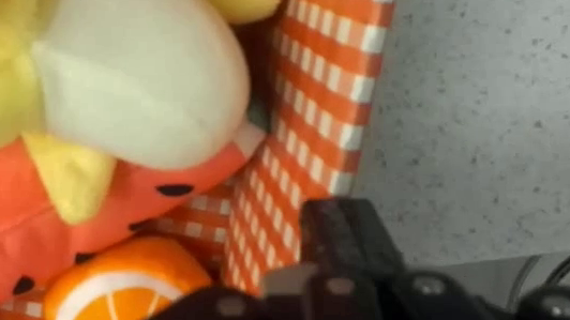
Question: please estimate depth for the peeled banana at (144, 55)
Options: 0.87 m | 0.08 m | 0.18 m | 0.39 m
Answer: 0.18 m

Question: Measure the straight-line distance from the peeled banana at (144, 55) to the spot at pixel (481, 36).
Options: 0.13 m | 0.20 m
Answer: 0.13 m

Question: Find the distance between the spot at pixel (568, 201) and the spot at pixel (41, 186).
Options: 0.17 m | 0.35 m | 0.09 m | 0.71 m
Answer: 0.17 m

Question: Find the depth of the spot at pixel (481, 36).
Options: 0.18 m | 0.27 m
Answer: 0.27 m

